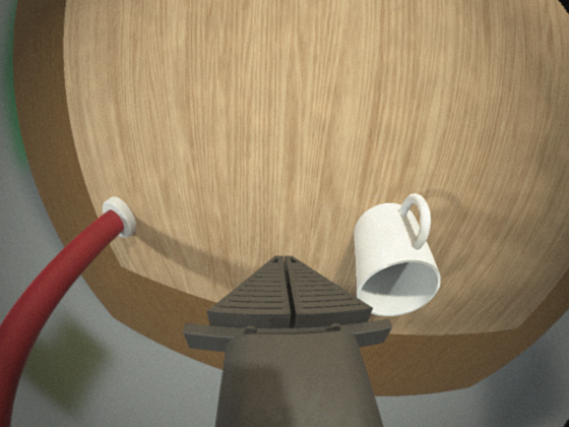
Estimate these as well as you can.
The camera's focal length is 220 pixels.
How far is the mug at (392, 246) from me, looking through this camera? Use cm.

I'd estimate 19 cm.

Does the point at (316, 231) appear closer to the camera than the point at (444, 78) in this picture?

No

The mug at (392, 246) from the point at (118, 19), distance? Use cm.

I get 46 cm.

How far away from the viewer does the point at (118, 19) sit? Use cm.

17 cm.

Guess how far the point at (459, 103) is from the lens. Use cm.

Depth: 17 cm.

